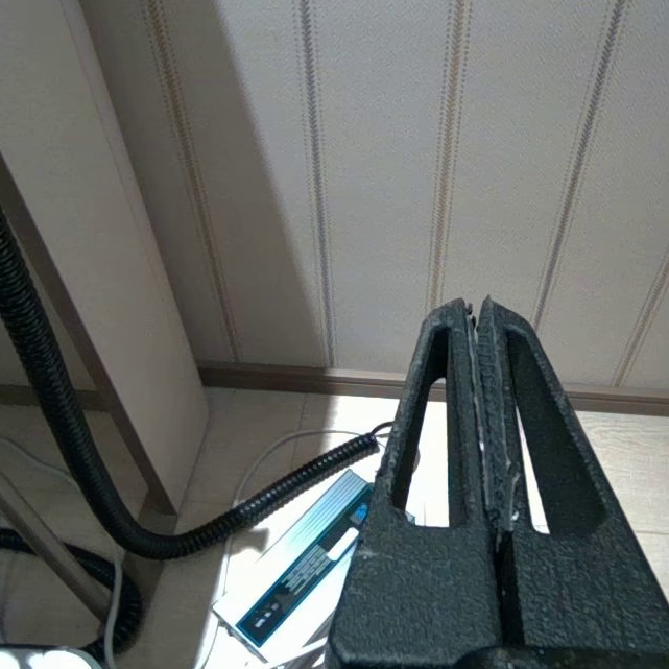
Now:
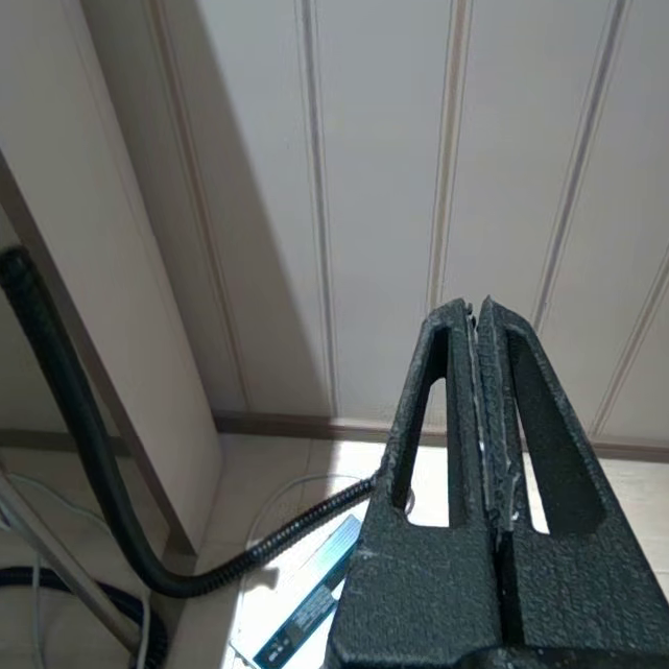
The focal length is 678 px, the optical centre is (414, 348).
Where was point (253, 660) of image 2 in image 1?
[237, 626]
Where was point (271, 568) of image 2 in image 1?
[260, 529]
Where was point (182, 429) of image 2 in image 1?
[158, 369]
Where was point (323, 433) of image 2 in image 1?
[318, 387]
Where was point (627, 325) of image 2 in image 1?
[658, 253]
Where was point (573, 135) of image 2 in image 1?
[604, 11]
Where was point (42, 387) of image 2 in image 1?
[5, 329]
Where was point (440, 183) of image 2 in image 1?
[450, 74]
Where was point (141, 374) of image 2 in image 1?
[106, 294]
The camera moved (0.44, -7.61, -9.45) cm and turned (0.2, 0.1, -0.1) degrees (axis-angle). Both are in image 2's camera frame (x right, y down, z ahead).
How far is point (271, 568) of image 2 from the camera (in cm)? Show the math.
Same point in image 1: (260, 529)
Lens distortion: small
Corrected for the turn = (260, 529) rotated by (-0.2, -0.1, 0.1) degrees = (258, 531)
Disparity in y = 531 - 568 = -37 px
Pixels from centre = 531 - 348 = 183 px
Depth = (focal length * move down - pixels from centre * move ahead) / disparity = (678 * (-7.61) - 183 * (-9.45)) / (-37) = (-5159.58 - (-1729.35)) / (-37) = -3430.23 / (-37) = 92.7 cm
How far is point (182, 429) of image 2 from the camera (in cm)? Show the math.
Same point in image 1: (158, 369)
Lens distortion: small
Corrected for the turn = (158, 369) rotated by (-0.2, -0.1, 0.1) degrees = (157, 371)
Disparity in y = 371 - 429 = -58 px
Pixels from centre = 371 - 348 = 23 px
Depth = (focal length * move down - pixels from centre * move ahead) / disparity = (678 * (-7.61) - 23 * (-9.45)) / (-58) = (-5159.58 - (-217.35)) / (-58) = -4942.23 / (-58) = 85.2 cm
